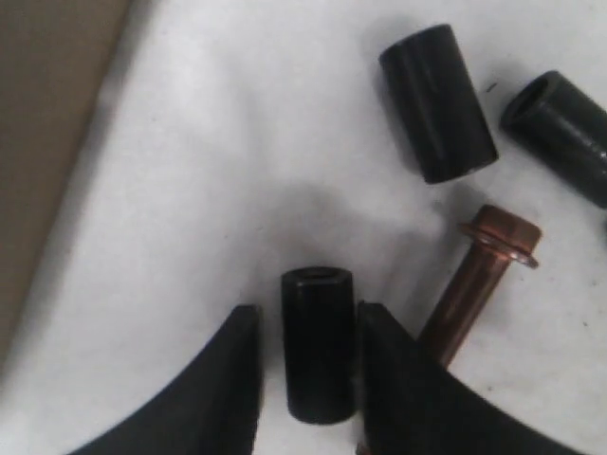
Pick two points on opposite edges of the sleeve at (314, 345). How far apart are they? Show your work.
True size: about 1.7 cm
Endpoints: (284, 347), (355, 344)
Size in pixels = sqrt((355 - 284)^2 + (347 - 344)^2) = 71 px
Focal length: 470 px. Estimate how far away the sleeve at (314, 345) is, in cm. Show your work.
Depth = focal length * true size / size in pixels = 470 * 1.7 / 71 = 11.3 cm
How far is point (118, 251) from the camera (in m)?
0.122
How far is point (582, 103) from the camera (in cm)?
11.0
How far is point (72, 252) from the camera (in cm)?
12.1
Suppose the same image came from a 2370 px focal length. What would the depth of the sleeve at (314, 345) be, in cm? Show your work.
Depth = focal length * true size / size in pixels = 2370 * 1.7 / 71 = 56.7 cm
